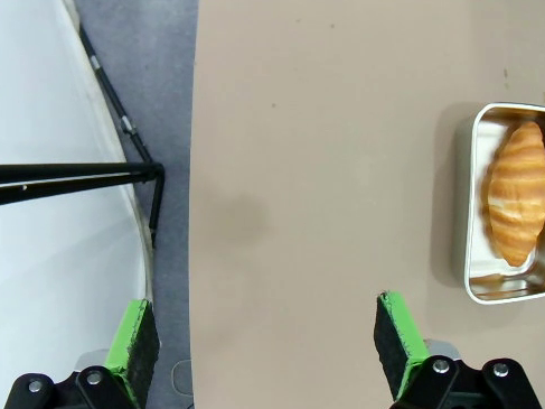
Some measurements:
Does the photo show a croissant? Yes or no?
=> yes
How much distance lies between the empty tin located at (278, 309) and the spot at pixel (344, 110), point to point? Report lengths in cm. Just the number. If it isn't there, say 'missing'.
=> missing
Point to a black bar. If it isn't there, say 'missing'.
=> (41, 189)
